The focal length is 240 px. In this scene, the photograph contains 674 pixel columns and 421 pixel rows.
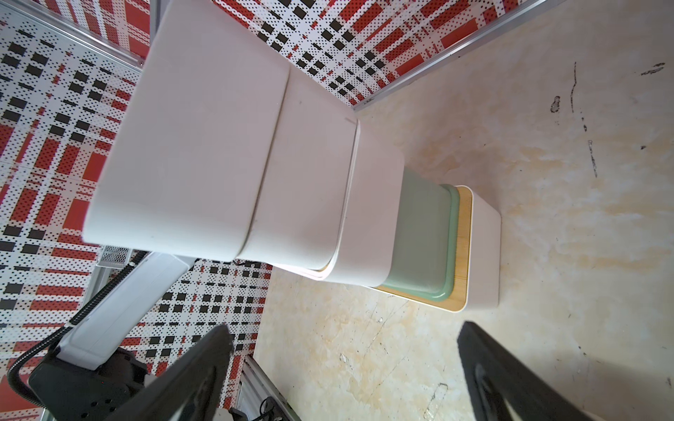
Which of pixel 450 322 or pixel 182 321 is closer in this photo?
pixel 450 322

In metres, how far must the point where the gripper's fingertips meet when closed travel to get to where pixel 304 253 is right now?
0.061

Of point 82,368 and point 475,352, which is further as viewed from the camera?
point 82,368

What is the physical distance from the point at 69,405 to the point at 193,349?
15.43 inches

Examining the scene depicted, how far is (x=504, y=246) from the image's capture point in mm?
306

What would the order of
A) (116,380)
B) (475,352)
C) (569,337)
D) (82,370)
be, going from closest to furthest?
(475,352) < (569,337) < (82,370) < (116,380)

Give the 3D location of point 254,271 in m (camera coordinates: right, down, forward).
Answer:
(-0.298, 0.210, 0.830)

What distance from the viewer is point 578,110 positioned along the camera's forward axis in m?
0.283

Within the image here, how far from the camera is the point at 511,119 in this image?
1.112ft

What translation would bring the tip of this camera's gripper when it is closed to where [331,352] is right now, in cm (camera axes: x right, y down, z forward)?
(-1.8, 23.4, 40.0)

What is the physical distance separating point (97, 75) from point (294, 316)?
2.536 ft

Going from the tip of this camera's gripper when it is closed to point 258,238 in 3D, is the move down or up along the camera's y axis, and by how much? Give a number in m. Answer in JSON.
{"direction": "up", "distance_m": 0.035}

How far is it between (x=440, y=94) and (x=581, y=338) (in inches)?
15.26

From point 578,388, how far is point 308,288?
0.496m

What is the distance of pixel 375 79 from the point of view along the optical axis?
2.015 feet

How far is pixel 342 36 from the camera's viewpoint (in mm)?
509

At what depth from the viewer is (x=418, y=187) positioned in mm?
226

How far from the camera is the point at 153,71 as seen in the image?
0.098 meters

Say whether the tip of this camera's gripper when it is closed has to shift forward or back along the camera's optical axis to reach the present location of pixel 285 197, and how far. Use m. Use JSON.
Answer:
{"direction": "forward", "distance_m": 0.041}

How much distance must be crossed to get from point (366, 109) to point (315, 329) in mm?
526

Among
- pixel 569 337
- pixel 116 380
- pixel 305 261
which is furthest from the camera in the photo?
pixel 116 380

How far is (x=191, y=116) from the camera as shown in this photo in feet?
0.348

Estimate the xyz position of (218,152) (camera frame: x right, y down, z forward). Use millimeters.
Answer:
(-58, -25, 113)

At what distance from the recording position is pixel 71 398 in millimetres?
289

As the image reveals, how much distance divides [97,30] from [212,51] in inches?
30.63

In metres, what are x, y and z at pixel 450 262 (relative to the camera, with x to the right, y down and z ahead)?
(0.117, 0.054, 0.248)

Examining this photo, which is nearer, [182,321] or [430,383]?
[430,383]
